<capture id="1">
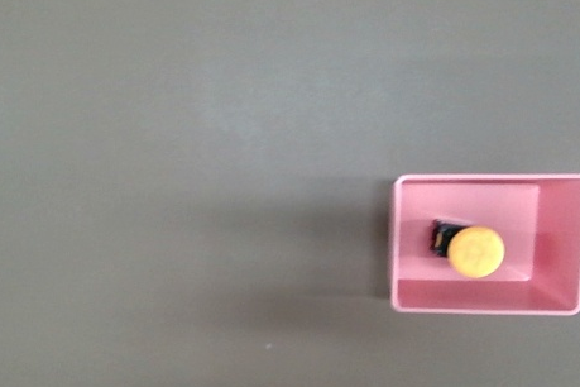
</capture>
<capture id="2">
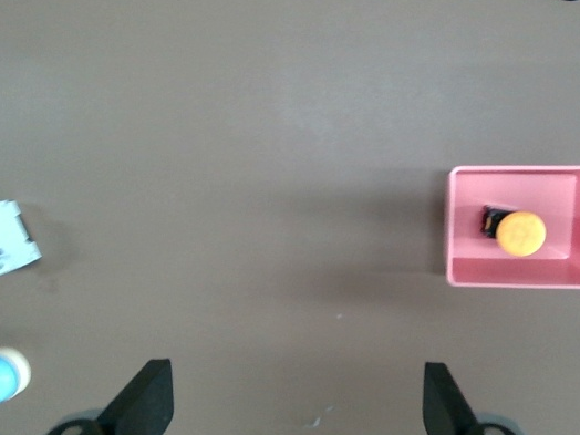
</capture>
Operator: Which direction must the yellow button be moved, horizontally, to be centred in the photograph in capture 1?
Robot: left
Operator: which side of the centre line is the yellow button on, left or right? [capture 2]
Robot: right
